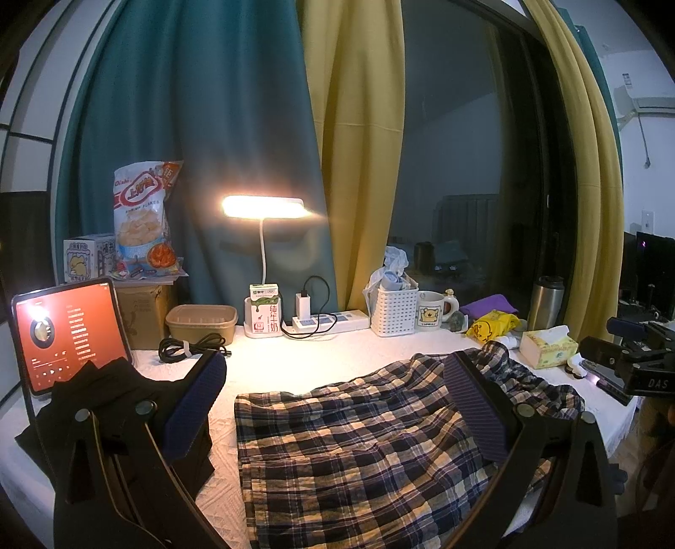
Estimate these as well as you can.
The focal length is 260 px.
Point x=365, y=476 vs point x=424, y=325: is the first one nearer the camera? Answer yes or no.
yes

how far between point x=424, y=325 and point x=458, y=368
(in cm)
56.0 centimeters

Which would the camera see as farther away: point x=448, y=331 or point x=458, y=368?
point x=448, y=331

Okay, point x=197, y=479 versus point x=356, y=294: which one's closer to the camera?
point x=197, y=479

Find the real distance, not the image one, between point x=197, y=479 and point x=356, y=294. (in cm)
55.4 centimeters

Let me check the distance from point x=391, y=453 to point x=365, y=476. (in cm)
4.7 centimeters

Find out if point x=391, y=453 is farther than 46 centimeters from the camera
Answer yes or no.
no

